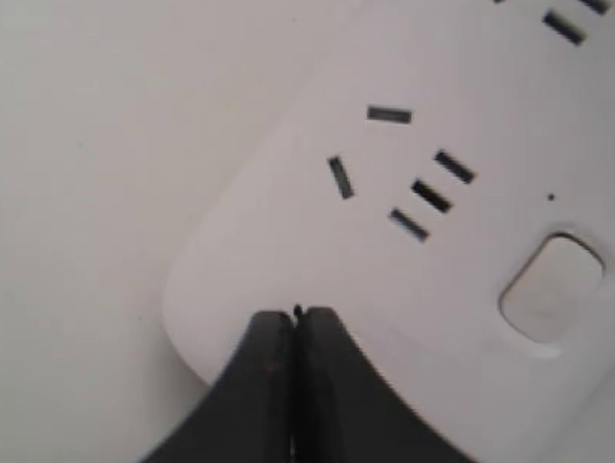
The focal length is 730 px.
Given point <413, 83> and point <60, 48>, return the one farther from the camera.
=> Point <60, 48>.
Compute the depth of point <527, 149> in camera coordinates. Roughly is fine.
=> 5 inches.
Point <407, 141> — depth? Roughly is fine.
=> 5 inches.
